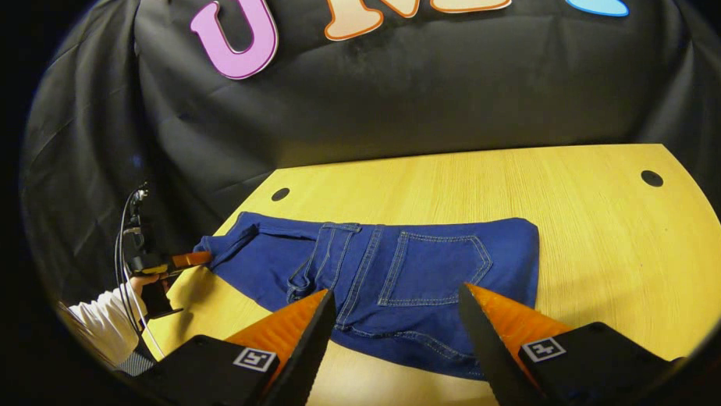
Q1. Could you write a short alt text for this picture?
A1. A gripper's view of a blue denim garment laid on a yellow wood-grain table, with a hand holding another device at the left.

Q2. Which one is more in the foreground, the point at (339,122) or the point at (501,318)? Tell me briefly.
A2. Closer: the point at (501,318)

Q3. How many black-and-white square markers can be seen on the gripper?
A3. There are two black-and-white square markers on the gripper.

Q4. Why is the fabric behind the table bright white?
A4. The fabric behind the table is actually black, not white.

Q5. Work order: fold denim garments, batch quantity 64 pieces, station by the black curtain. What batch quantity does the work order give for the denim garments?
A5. 64 pieces

Q6. checking depth order, the yellow table located at (596,250) or the point at (487,217) nearer the camera? Tell me briefly.
A6. The yellow table located at (596,250) sits closer.

